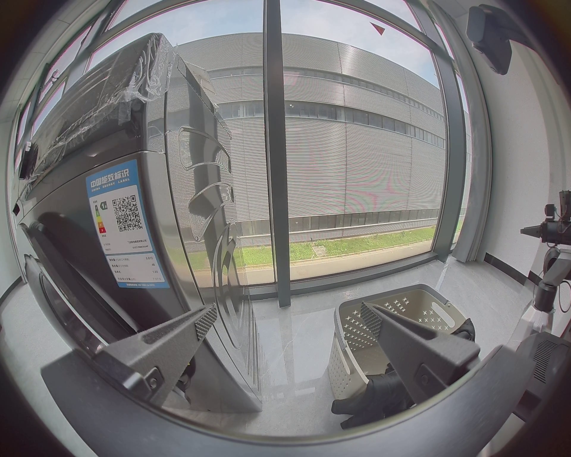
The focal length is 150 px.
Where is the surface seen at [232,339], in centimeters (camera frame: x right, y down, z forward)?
(-9.3, 19.9, 23.1)

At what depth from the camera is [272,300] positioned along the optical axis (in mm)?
846

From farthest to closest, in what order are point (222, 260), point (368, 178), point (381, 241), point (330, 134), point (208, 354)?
1. point (381, 241)
2. point (368, 178)
3. point (330, 134)
4. point (222, 260)
5. point (208, 354)

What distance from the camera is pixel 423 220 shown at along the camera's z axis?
3.223 feet

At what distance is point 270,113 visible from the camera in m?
0.503

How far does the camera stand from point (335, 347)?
361 millimetres

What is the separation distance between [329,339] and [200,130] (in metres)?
0.819

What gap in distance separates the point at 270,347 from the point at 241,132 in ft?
3.156

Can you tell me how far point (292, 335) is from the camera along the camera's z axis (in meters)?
0.623

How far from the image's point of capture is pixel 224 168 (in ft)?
1.093

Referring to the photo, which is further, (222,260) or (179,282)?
(222,260)

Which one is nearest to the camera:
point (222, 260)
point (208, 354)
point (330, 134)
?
point (208, 354)

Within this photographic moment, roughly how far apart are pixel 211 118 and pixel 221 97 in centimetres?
54.8

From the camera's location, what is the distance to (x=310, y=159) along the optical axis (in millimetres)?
714

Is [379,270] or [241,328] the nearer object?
[241,328]

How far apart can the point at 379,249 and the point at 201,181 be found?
113.2 cm

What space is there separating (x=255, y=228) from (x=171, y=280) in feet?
2.189

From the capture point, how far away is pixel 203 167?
197 millimetres

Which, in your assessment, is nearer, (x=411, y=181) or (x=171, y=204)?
(x=171, y=204)

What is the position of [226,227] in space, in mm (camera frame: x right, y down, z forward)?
(-125, -3, 320)

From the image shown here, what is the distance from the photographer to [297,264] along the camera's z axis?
35.50 inches

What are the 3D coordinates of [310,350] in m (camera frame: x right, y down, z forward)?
(0.107, 0.516, 0.545)

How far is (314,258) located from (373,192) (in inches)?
21.03
